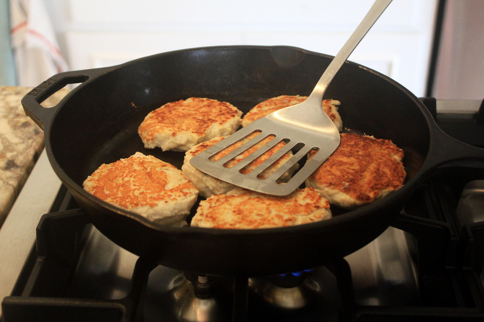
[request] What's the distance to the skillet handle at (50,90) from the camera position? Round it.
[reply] 17 inches
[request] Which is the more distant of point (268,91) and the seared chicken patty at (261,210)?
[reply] point (268,91)
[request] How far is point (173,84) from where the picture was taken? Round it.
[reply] 21 inches
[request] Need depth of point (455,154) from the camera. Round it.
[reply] 14 inches
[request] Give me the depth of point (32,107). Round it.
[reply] 16 inches
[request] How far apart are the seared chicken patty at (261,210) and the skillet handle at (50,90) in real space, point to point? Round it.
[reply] 8 inches
